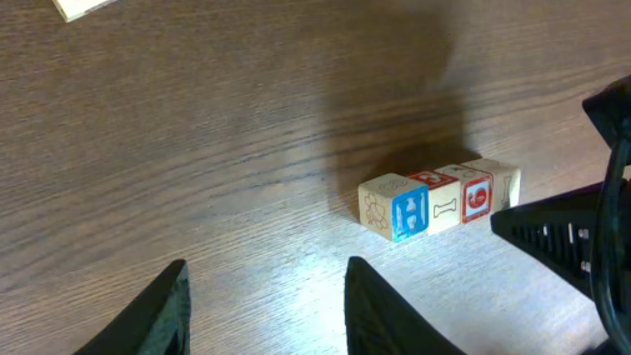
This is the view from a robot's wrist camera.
Q1. Give me the range from the camera to the bird cube located at [392, 196].
A1. I'd estimate 24.1 cm.

Q2. Give me the range from the camera to the pale block located at [442, 185].
A2. I'd estimate 25.8 cm.

Q3. Before the grasp: does the bird cube located at [392, 196] fit within a 3 cm grip aperture? (Y/N)
A3. N

